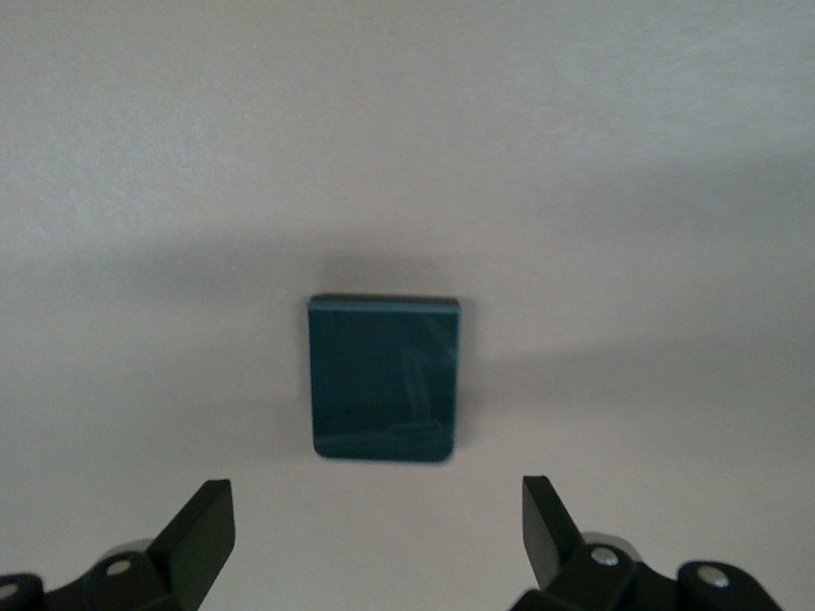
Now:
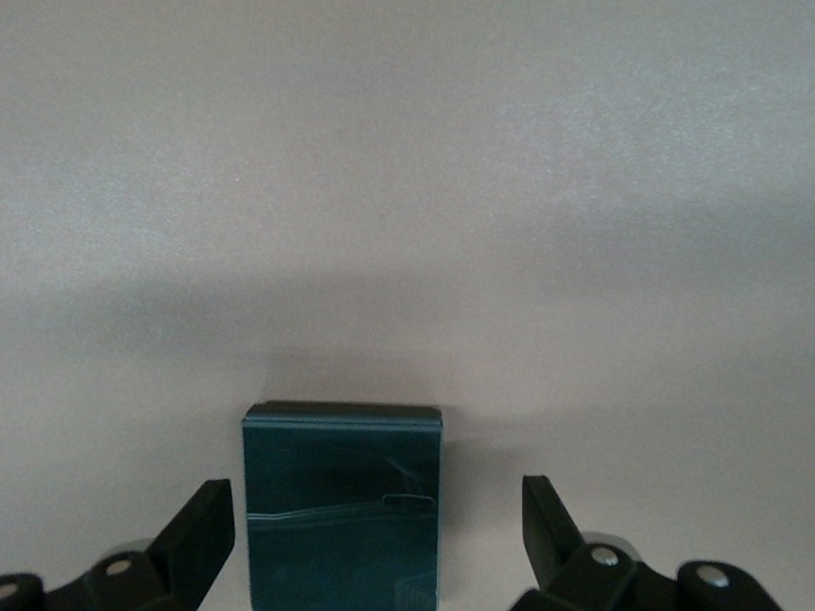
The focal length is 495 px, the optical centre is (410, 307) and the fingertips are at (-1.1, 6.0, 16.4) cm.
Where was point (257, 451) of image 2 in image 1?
[318, 328]
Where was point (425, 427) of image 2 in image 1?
[446, 309]
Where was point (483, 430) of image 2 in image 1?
[492, 316]
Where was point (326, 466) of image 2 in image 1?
[371, 339]
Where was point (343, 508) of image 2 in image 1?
[383, 370]
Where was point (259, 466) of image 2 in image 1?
[319, 339]
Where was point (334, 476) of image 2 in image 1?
[377, 346]
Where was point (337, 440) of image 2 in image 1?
[379, 318]
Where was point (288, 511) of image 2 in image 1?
[342, 373]
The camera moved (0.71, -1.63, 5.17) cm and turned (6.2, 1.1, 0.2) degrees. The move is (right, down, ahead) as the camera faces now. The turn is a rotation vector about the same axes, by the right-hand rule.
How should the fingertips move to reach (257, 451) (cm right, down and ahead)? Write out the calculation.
Match in image 1: (318, 328)
Lens distortion: small
With the camera's turn undone = (318, 328) rotated by (-6.2, -1.1, -0.2) degrees = (307, 383)
Disparity in y = 383 - 451 = -68 px
Pixels from centre = 383 - 307 = 76 px
Depth = (focal length * move down - pixels from centre * move ahead) / disparity = (495 * (-1.63) - 76 * 5.17) / (-68) = (-806.85 - 392.92) / (-68) = -1199.77 / (-68) = 17.6 cm
Right of the camera = (x - centre x) * depth / focal length = (257 - 410) * 17.6 / 495 = -5.4 cm
Down from the camera = (y - centre y) * depth / focal length = (451 - 307) * 17.6 / 495 = 5.1 cm
From the fingertips = (right, down, depth) - fingertips = (-5.4, 5.1, 17.6) - (-1.1, 6.0, 16.4) = (-4.3, -0.9, 1.2) cm
Would the fingertips close on that exact spot? maybe
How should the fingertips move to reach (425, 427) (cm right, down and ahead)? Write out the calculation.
Match in image 1: (446, 309)
Lens distortion: small
With the camera's turn undone = (446, 309) rotated by (-6.2, -1.1, -0.2) degrees = (437, 363)
Disparity in y = 363 - 427 = -64 px
Pixels from centre = 363 - 307 = 56 px
Depth = (focal length * move down - pixels from centre * move ahead) / disparity = (495 * (-1.63) - 56 * 5.17) / (-64) = (-806.85 - 289.52) / (-64) = -1096.37 / (-64) = 17.1 cm
Right of the camera = (x - centre x) * depth / focal length = (425 - 410) * 17.1 / 495 = 0.5 cm
Down from the camera = (y - centre y) * depth / focal length = (427 - 307) * 17.1 / 495 = 4.1 cm
From the fingertips = (right, down, depth) - fingertips = (0.5, 4.1, 17.1) - (-1.1, 6.0, 16.4) = (1.6, -1.9, 0.7) cm
Would the fingertips close on that exact spot? maybe
